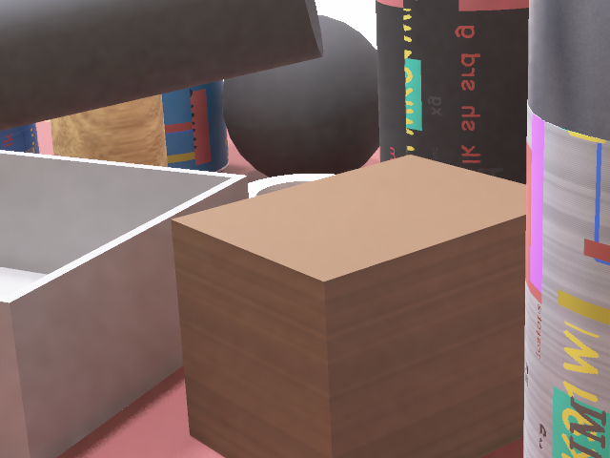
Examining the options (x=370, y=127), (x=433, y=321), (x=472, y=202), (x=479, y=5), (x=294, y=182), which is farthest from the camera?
(x=370, y=127)

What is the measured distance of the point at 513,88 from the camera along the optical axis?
36.6 centimetres

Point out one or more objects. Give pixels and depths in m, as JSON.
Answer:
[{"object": "block", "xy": [357, 316], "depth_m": 0.244}]

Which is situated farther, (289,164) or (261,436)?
(289,164)

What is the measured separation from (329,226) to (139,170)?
0.11 metres

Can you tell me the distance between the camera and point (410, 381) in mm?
258

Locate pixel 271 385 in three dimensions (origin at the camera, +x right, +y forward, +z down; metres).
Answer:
(-0.007, 0.260, 0.033)

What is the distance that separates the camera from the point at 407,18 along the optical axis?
37.0 centimetres

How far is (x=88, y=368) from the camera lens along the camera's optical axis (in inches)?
11.62

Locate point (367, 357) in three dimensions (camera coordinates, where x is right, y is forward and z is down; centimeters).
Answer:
(1.3, 24.8, 2.6)

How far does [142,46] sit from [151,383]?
15.5 cm

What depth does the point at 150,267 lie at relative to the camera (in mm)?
314

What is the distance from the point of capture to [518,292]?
27.3 centimetres

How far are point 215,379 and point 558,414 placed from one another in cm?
11.7

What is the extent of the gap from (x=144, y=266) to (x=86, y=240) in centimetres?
7.9

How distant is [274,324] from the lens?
25.4 cm

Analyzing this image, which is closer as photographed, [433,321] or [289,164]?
[433,321]

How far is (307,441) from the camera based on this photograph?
10.02 inches
